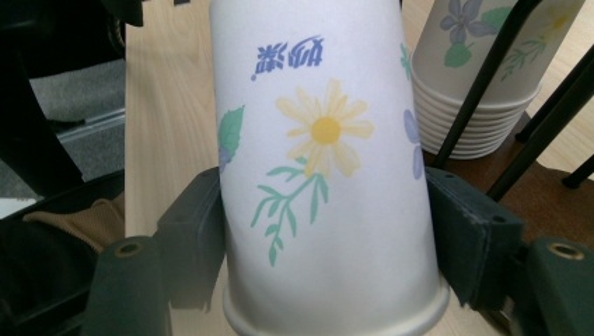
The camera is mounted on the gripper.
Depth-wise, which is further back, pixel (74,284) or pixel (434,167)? pixel (74,284)
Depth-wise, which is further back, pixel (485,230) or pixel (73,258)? pixel (73,258)
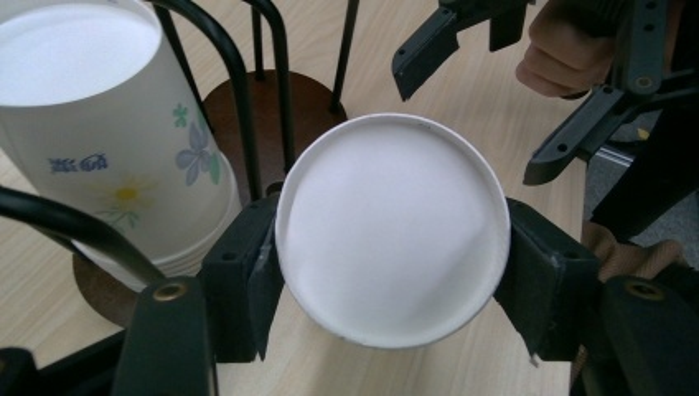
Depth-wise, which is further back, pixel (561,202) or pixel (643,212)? pixel (643,212)
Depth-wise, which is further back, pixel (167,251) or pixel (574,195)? pixel (574,195)
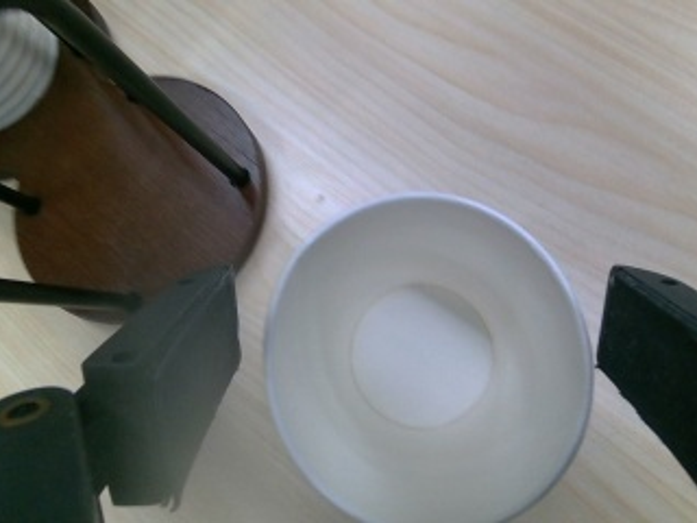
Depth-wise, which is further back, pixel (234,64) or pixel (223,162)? pixel (234,64)
